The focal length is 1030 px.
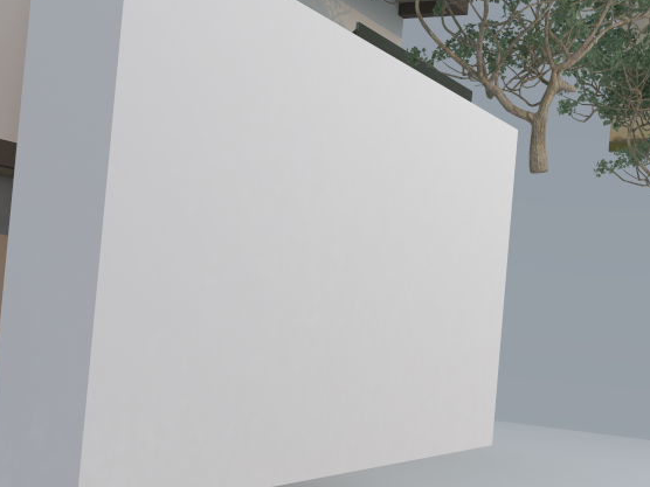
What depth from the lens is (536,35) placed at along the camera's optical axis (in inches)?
400

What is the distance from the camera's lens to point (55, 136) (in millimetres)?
4175

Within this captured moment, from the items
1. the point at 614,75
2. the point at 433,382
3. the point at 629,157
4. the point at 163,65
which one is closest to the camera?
the point at 163,65

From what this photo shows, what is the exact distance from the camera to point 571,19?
9.71 metres

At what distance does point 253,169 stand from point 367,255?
1180 mm

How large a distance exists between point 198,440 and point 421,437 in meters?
2.28

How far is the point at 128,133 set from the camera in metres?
4.10

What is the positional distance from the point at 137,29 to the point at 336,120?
1.52 m

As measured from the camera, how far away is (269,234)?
4946 millimetres

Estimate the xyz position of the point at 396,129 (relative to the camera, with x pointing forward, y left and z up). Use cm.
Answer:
(601, -42, 66)

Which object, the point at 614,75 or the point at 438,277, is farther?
the point at 614,75

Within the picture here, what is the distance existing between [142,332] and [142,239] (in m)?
0.37

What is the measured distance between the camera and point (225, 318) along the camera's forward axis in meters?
4.67

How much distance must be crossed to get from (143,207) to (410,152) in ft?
7.77

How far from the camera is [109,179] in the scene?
402cm

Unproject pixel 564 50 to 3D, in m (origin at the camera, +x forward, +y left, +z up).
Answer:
(9.74, -2.27, 1.83)

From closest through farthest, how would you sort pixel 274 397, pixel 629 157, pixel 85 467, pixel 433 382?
1. pixel 85 467
2. pixel 274 397
3. pixel 433 382
4. pixel 629 157

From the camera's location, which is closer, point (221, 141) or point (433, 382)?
point (221, 141)

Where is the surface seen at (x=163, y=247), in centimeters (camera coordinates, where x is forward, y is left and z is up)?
(430, 66, -2)

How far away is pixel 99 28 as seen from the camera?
13.5 feet

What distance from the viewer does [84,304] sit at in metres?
4.01

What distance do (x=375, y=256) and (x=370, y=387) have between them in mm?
747

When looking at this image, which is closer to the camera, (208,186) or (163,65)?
(163,65)
